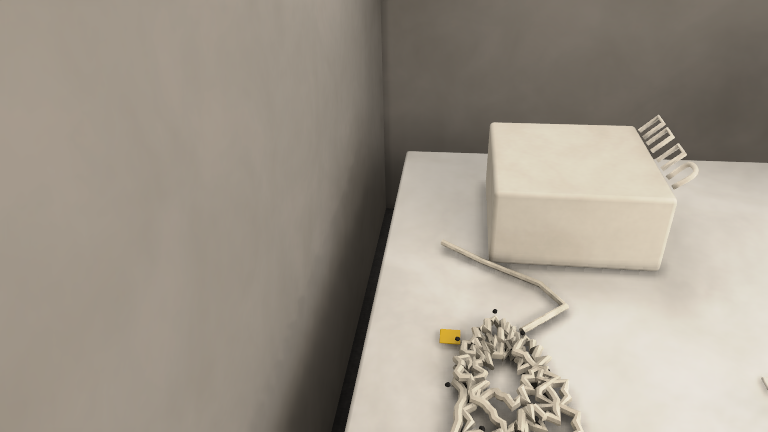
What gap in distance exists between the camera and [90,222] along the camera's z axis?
709 mm

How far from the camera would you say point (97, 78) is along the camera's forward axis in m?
0.710

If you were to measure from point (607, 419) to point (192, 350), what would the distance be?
3.091 ft

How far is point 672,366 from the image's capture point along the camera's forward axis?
1.500m

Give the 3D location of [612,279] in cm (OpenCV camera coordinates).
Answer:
(69.4, 19.3, 180.7)

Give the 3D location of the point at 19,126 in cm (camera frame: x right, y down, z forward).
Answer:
(-36.0, -8.9, 58.8)

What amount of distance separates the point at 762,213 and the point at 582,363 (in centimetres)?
109.4

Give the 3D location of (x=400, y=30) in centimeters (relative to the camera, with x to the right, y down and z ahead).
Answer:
(8.6, -96.1, 308.1)

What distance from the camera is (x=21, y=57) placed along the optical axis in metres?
0.586

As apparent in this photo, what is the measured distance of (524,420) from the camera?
132.4 cm

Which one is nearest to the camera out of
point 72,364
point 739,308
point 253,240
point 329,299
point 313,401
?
point 72,364

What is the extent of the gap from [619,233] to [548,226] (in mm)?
208

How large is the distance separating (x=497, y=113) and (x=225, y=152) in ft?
7.769

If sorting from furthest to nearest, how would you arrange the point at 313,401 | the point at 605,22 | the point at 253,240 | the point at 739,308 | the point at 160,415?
1. the point at 605,22
2. the point at 313,401
3. the point at 739,308
4. the point at 253,240
5. the point at 160,415

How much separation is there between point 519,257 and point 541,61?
1.575m

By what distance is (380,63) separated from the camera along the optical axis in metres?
3.121

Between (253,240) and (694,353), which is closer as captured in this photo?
(253,240)

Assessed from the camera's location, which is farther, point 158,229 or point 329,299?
point 329,299

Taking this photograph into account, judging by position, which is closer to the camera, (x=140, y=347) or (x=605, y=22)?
(x=140, y=347)

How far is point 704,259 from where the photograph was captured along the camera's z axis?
188.3cm

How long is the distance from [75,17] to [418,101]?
269.0 centimetres

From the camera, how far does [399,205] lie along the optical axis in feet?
7.273

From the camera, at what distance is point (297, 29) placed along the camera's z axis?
154.7 centimetres
